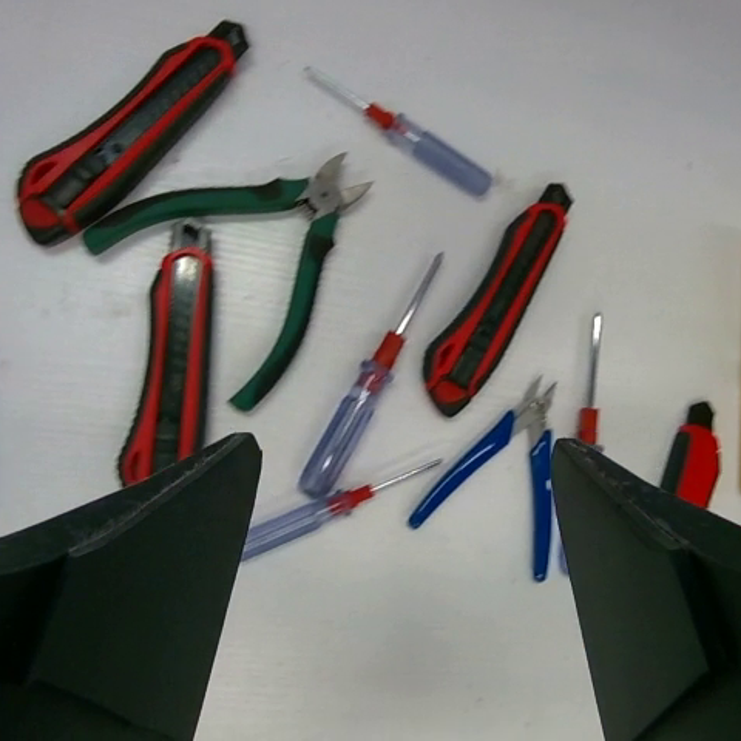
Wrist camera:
> Give the along-axis distance from the fingertip plane to the short screwdriver at column 338, row 440. I need it in centimetres. No need to be exact. Tell me briefly.
Approx. 10 cm.
> Please estimate how far the green-handled pliers at column 318, row 193 lies ahead of the gripper tips along its pointing axis. I need it in centimetres. No need to be exact. Tell me briefly.
Approx. 21 cm.
> Looking at the image, how far left or right of the fingertips is the red-and-black utility knife at column 71, row 184, in centimetres? No need to be exact. Tell me briefly.
About 18 cm to the left.
> What advance is still needed to bring the fingertips level with the red-and-black utility knife at column 71, row 184, in centimetres? No need to be exact. Tell me briefly.
Roughly 19 cm ahead of the tips.
> How much left-right adjustment before the fingers are lined up with the green-handled pliers at column 318, row 193, in centimetres? No need to be exact. Reply in plain English.
For the green-handled pliers at column 318, row 193: 6 cm to the left.
> Left or right: which way must the jaws travel to line up with the short screwdriver at column 338, row 440? Tell me briefly.
Left for the short screwdriver at column 338, row 440.
